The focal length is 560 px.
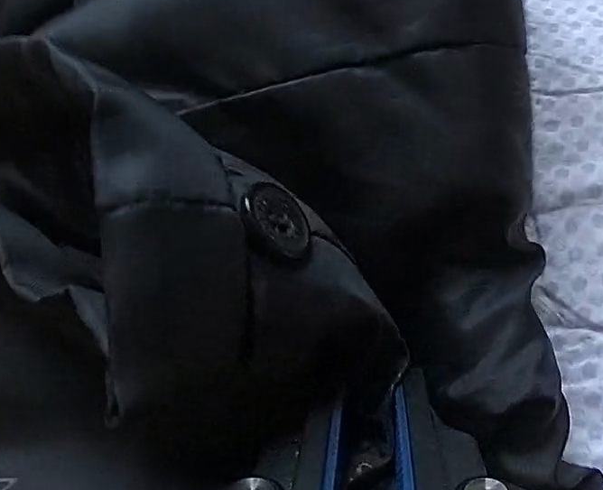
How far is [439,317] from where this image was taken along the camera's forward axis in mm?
109

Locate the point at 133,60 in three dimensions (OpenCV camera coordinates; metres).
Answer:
(-0.041, -0.043, 0.123)

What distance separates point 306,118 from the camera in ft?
0.379

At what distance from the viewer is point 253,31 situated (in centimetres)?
11.8

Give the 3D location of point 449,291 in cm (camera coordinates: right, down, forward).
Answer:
(3.0, 1.0, 11.1)

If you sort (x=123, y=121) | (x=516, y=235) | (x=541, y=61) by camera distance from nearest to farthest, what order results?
(x=123, y=121), (x=516, y=235), (x=541, y=61)

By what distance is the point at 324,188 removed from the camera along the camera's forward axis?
0.116 metres

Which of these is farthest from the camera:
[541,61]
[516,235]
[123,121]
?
[541,61]

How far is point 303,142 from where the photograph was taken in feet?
0.382

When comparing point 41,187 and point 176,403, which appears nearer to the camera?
point 176,403

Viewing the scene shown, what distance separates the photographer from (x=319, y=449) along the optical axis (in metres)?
0.088

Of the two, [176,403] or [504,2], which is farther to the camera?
[504,2]

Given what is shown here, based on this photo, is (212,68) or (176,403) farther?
(212,68)

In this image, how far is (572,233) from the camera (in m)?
0.130

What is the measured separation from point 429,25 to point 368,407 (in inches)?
3.22

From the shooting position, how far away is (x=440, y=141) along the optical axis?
11.0 cm

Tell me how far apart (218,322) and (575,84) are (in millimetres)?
124

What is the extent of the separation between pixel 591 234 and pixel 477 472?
7.7cm

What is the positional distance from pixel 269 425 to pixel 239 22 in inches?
3.42

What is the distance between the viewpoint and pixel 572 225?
13.1cm

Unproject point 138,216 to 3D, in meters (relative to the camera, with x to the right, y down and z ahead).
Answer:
(-0.025, -0.004, 0.084)

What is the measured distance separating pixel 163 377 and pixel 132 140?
4.0 cm
